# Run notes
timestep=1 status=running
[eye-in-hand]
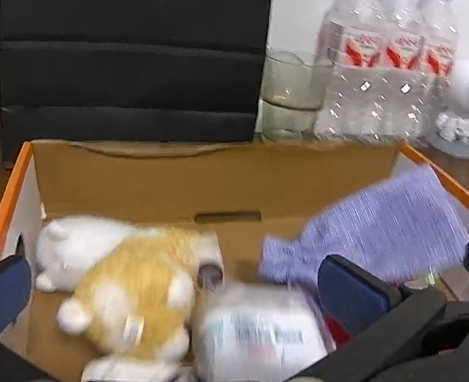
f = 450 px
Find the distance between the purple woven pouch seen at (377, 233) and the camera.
28.8 centimeters
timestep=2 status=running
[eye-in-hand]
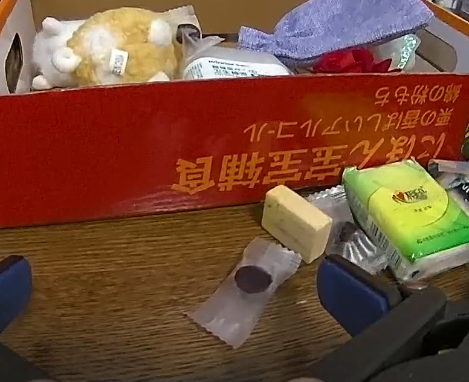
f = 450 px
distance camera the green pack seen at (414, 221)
19.6 centimeters
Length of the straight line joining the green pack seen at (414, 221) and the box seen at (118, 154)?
13.5 centimeters
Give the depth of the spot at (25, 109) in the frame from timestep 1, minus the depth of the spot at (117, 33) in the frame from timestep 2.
17.7 centimeters
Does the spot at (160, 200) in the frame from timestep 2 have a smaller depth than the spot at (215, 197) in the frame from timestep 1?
yes
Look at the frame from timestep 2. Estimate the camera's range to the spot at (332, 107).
19.8 centimeters
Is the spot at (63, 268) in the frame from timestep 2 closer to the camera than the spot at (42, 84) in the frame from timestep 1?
yes
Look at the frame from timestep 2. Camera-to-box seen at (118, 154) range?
18.5 centimeters
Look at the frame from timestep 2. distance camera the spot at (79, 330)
15.9 centimeters
